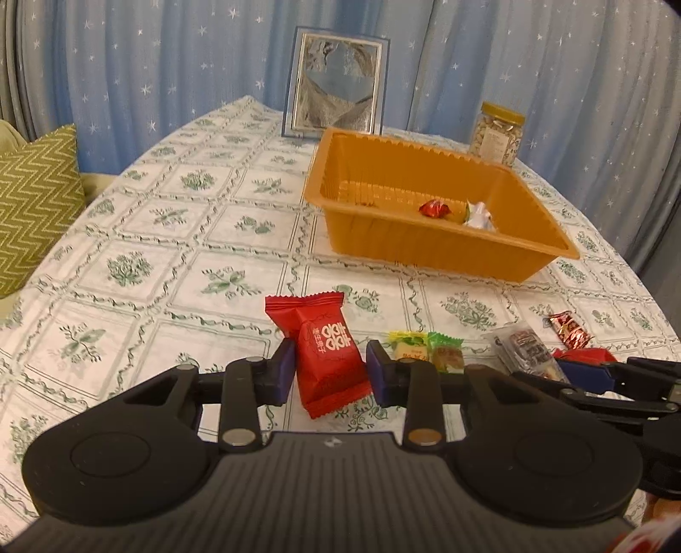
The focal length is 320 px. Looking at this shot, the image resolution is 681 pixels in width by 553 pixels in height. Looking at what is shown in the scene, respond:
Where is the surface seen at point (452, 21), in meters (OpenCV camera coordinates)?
(0.298, -0.615, 0.567)

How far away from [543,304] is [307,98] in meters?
0.477

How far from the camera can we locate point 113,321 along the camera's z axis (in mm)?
196

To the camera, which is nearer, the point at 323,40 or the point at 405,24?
the point at 323,40

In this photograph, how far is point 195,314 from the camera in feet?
0.716

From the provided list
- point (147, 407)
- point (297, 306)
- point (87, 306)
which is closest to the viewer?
point (147, 407)

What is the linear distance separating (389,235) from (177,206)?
23.6 centimetres

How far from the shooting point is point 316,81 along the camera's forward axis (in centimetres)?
48.7

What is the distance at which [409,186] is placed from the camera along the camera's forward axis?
1.362 feet

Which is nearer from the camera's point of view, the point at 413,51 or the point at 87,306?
the point at 87,306

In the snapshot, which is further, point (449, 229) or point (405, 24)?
point (405, 24)

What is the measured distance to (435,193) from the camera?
417 mm

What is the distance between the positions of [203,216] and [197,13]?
693 millimetres

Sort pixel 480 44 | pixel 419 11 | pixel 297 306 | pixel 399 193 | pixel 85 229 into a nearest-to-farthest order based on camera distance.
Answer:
1. pixel 297 306
2. pixel 85 229
3. pixel 399 193
4. pixel 419 11
5. pixel 480 44

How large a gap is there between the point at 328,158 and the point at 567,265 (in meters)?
0.346

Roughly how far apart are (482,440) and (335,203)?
208 millimetres

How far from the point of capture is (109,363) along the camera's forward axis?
0.560 ft

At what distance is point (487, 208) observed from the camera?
0.415 meters

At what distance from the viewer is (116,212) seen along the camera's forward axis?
30.4cm

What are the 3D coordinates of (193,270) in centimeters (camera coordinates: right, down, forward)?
(-11.8, 0.1, 25.3)

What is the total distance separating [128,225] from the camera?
289 millimetres

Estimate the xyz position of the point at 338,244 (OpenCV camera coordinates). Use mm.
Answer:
(6, -22, 285)

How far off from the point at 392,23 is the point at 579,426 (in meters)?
0.809
